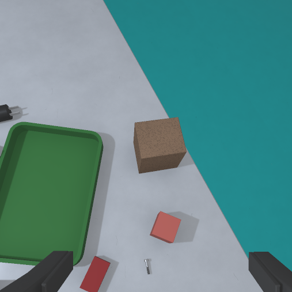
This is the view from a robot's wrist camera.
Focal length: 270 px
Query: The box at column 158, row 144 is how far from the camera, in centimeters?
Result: The camera is 40.8 cm from the box at column 158, row 144.
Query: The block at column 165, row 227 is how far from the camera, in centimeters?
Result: The camera is 40.7 cm from the block at column 165, row 227.
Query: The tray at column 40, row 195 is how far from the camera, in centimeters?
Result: The camera is 45.0 cm from the tray at column 40, row 195.
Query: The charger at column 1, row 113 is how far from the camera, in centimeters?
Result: The camera is 47.3 cm from the charger at column 1, row 113.
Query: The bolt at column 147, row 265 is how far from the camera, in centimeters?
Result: The camera is 41.8 cm from the bolt at column 147, row 265.
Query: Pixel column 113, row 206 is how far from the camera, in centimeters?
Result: The camera is 45.4 cm from pixel column 113, row 206.
